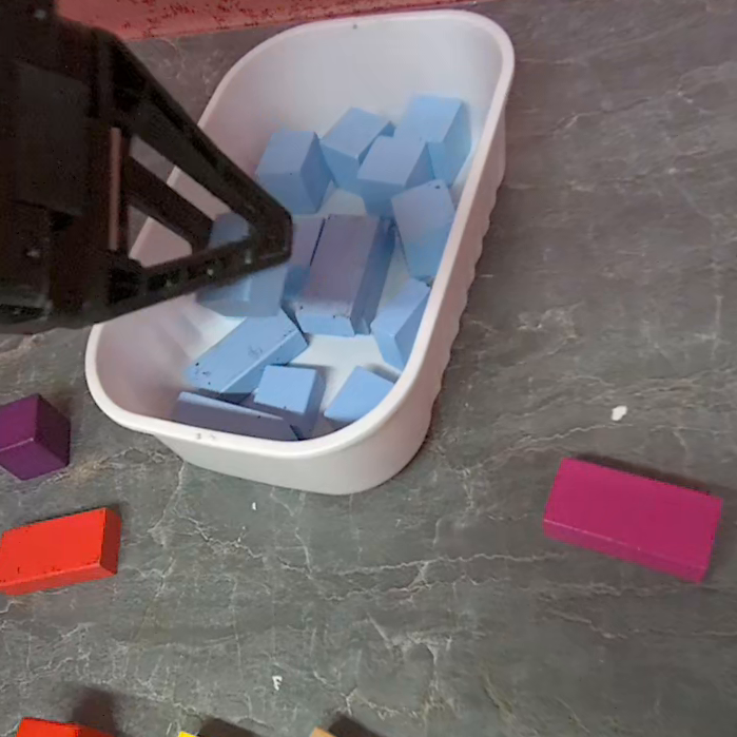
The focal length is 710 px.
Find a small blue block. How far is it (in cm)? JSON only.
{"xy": [292, 171], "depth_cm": 39.6}
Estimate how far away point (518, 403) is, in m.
0.326
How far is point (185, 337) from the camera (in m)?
0.384
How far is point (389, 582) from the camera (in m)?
0.305
